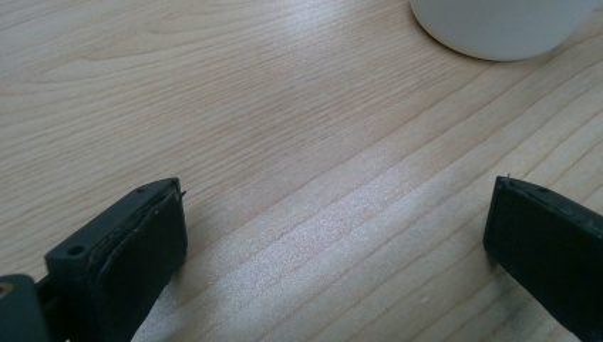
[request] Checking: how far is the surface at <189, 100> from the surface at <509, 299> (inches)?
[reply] 5.3 inches
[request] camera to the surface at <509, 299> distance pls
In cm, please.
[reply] 9.5 centimeters
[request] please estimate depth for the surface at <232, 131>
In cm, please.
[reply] 11.9 centimeters
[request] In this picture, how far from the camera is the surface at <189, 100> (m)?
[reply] 0.126 meters
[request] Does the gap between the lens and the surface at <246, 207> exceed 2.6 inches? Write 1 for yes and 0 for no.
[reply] 1
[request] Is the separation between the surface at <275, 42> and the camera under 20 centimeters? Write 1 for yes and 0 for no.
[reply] 1
